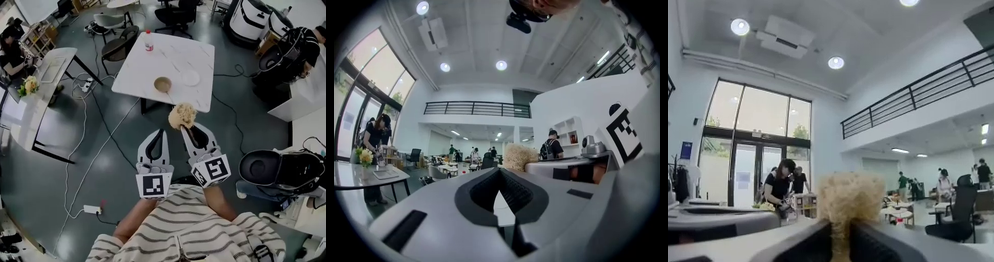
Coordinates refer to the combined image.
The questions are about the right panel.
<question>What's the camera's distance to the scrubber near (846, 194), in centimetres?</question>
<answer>It's roughly 9.3 cm from the lens.</answer>
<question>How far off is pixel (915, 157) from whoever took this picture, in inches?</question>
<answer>About 222.3 in from the camera.</answer>
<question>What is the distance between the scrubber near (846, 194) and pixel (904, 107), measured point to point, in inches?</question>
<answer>approx 161.9 in</answer>
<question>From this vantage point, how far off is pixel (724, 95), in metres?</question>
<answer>3.915 m.</answer>
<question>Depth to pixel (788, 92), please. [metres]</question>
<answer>I'd estimate 5.102 m.</answer>
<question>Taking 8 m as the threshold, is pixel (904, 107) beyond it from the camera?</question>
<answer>no</answer>
